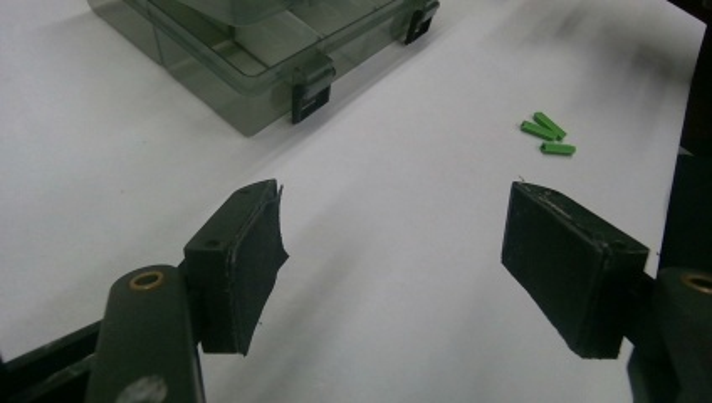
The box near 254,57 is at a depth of 21.4 cm.
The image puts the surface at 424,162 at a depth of 20.7 cm.
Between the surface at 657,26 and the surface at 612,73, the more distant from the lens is the surface at 657,26.
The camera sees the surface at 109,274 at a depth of 13.7 cm.
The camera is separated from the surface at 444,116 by 23.1 cm.
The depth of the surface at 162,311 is 6.0 cm.
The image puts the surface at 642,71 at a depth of 32.9 cm.
